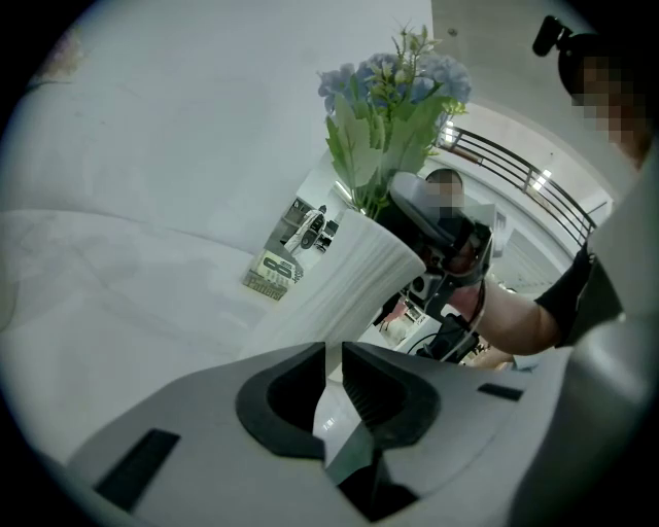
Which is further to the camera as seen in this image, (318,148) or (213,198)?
(318,148)

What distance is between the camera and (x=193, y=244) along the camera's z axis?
0.310m

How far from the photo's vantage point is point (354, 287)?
0.104m

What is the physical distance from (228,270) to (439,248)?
40.7 cm

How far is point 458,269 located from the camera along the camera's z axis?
0.138 meters

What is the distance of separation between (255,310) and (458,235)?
34.1 centimetres

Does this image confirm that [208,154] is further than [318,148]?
No

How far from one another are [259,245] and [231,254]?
13.2cm

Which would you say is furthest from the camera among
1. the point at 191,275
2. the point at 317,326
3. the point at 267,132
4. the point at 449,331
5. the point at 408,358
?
the point at 449,331

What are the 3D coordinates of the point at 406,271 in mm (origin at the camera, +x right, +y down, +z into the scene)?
(55, 5, 105)

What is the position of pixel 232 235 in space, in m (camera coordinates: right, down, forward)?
(-0.297, -0.088, 0.421)

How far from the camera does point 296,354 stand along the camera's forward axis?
3.17 inches

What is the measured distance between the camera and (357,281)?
103mm

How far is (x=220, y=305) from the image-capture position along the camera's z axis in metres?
0.240

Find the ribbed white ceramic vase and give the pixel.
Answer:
[350,276]

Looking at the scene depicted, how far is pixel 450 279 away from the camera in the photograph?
14.5 cm

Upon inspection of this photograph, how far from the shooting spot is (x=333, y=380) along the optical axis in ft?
0.793

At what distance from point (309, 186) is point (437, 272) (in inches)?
158.26
